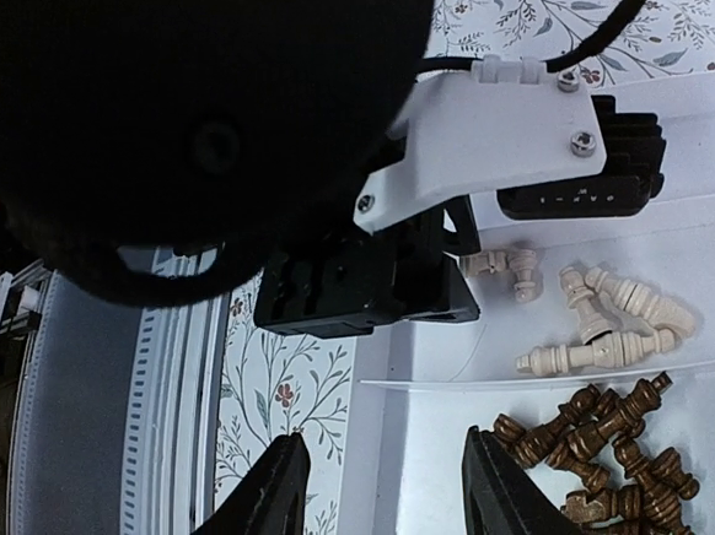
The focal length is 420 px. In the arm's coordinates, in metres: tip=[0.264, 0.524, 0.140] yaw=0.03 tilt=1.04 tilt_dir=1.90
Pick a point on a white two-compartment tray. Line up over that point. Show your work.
White two-compartment tray: pixel (433, 381)
Spot straight below the gripper: (493, 448)
Gap right in the picture ≈ -0.032 m
Gap up in the picture ≈ 0.042 m
Picture right, in the arm's axes = (cos(yaw), sin(yaw)) = (cos(0.03), sin(0.03)) = (1.000, 0.030)
Picture up, in the arm's axes = (-sin(yaw), cos(yaw)) = (-0.030, 1.000)
Move = gap right × picture right + gap up × picture up = -0.032 × (1.000, 0.030) + 0.042 × (-0.030, 1.000) = (-0.033, 0.041) m
Goal = tip + move = (0.264, 0.524) + (-0.033, 0.041) = (0.231, 0.565) m
Distance to move = √((-0.033)² + 0.041²) = 0.053 m
Lined up to begin with (within 0.02 m)? 0.053 ≥ 0.02, so no
